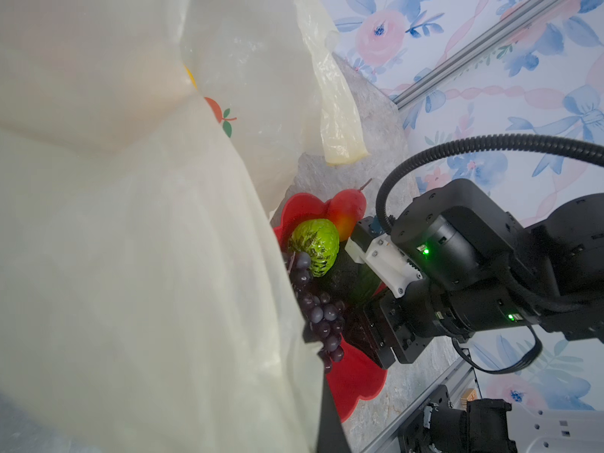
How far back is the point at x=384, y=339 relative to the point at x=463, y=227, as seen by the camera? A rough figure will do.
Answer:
91 mm
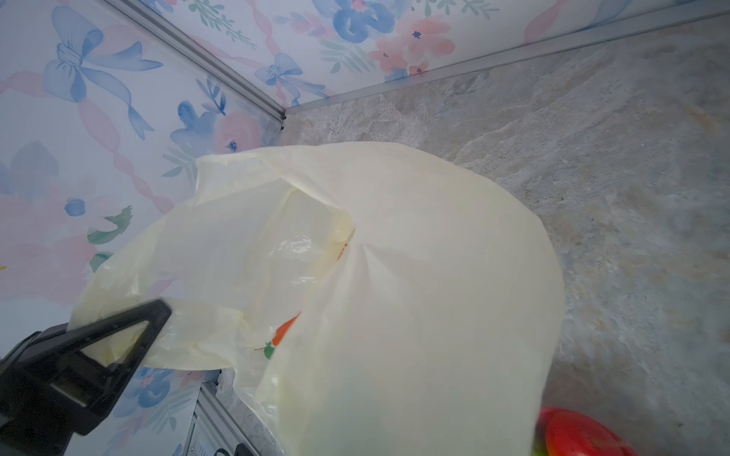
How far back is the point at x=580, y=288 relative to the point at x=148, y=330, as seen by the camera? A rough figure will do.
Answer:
70 mm
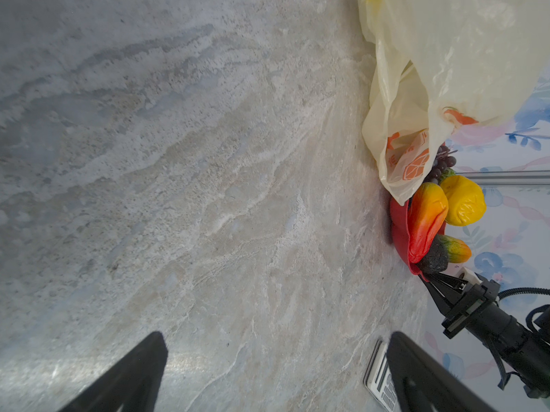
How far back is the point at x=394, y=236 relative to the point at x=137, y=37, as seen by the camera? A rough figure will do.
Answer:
256 mm
